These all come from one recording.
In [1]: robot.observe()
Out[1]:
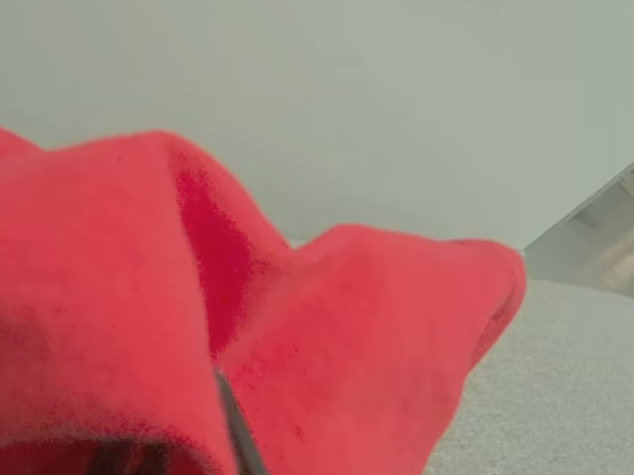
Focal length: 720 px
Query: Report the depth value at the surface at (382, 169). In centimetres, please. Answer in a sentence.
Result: From the viewpoint of this photo, the surface at (382, 169) is 79.3 centimetres away.
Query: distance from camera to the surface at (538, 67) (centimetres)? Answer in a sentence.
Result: From the viewpoint of this photo, the surface at (538, 67) is 78.3 centimetres away.
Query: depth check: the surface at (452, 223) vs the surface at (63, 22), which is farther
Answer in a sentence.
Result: Of the two, the surface at (452, 223) and the surface at (63, 22), the farther is the surface at (452, 223).
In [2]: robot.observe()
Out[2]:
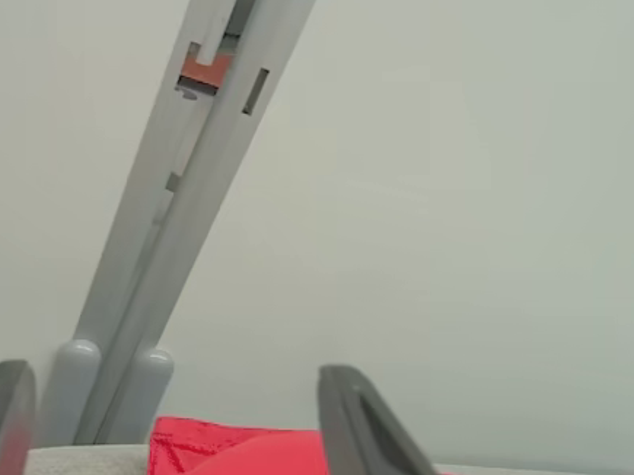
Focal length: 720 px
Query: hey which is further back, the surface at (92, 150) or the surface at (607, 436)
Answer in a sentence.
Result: Of the surface at (92, 150) and the surface at (607, 436), the more remote from the camera is the surface at (607, 436).
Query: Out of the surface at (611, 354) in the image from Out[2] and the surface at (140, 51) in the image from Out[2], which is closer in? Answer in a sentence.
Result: Comparing the surface at (611, 354) in the image from Out[2] and the surface at (140, 51) in the image from Out[2], the smaller distance from the camera belongs to the surface at (140, 51) in the image from Out[2].
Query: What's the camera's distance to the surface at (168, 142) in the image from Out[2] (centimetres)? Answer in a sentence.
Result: By my estimate, the surface at (168, 142) in the image from Out[2] is 53.9 centimetres from the camera.
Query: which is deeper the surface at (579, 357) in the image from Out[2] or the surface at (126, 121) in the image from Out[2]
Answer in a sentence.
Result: Of the surface at (579, 357) in the image from Out[2] and the surface at (126, 121) in the image from Out[2], the more distant from the viewpoint is the surface at (579, 357) in the image from Out[2].
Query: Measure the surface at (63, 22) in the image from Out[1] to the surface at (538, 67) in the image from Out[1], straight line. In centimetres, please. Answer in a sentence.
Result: Measured in 3D, the distance from the surface at (63, 22) in the image from Out[1] to the surface at (538, 67) in the image from Out[1] is 48.5 centimetres.
